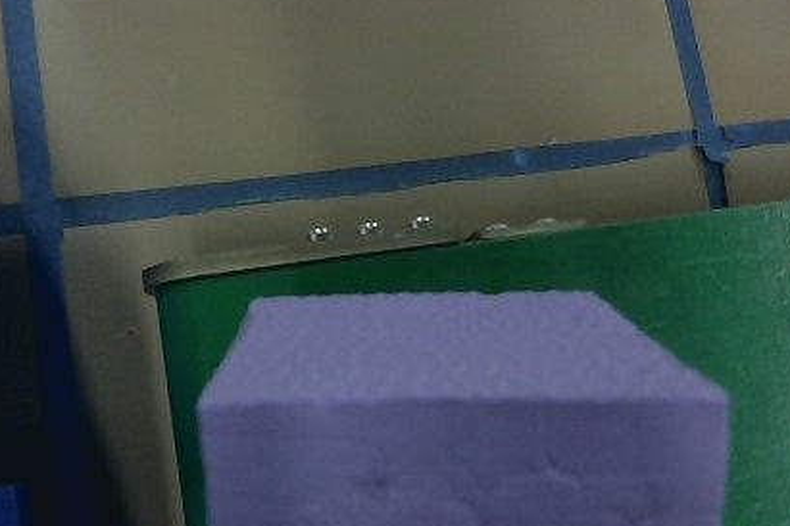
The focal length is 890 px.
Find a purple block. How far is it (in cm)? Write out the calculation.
Location: (464, 488)
Edges: (210, 507), (719, 507)
Span in pixels = 719 - 210 = 509 px
Real span ≈ 6.0 cm
Distance from the camera = focal length · real span / span in pixels = 890 · 6.0 / 509 = 10.5 cm
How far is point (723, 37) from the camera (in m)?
0.346
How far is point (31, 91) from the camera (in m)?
0.286
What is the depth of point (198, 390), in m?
0.211
